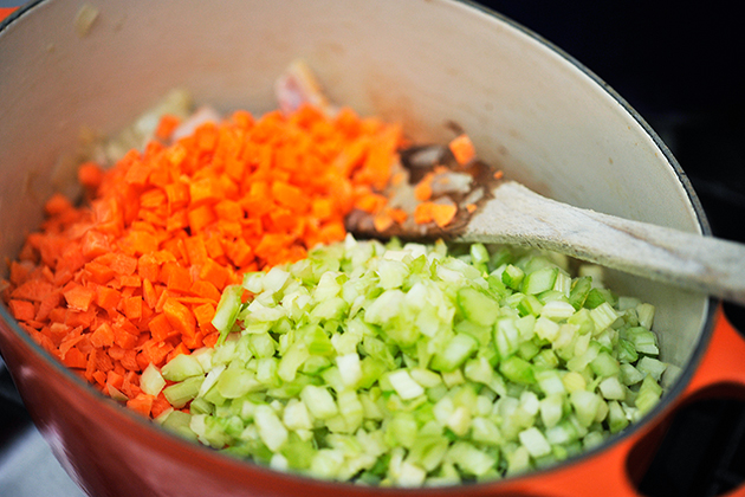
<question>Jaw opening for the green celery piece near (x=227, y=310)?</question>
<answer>0.3 inches.</answer>
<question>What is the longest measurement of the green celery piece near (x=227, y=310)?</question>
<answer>0.8 inches.</answer>
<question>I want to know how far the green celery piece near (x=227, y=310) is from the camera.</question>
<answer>10.9 inches.</answer>
